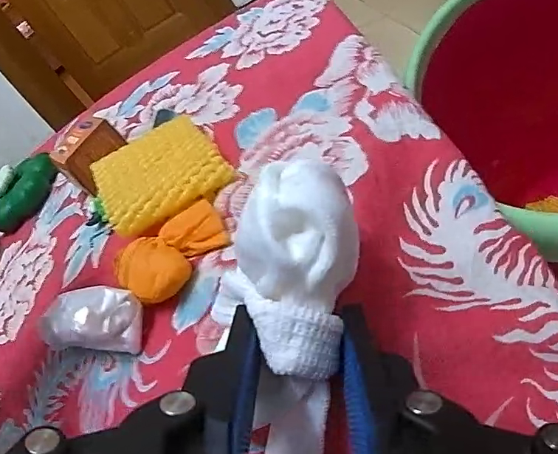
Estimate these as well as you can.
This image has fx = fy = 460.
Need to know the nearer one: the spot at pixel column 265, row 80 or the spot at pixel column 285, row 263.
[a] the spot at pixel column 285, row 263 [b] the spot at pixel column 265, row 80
a
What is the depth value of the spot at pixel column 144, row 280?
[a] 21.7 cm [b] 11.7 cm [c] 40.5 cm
a
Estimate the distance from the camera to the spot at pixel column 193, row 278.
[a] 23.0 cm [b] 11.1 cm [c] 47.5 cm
a
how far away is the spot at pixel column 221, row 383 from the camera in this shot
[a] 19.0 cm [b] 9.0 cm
b
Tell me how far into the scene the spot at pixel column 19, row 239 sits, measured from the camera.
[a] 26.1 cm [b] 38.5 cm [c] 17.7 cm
b
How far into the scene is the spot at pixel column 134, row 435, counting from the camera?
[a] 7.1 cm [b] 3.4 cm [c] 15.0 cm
a
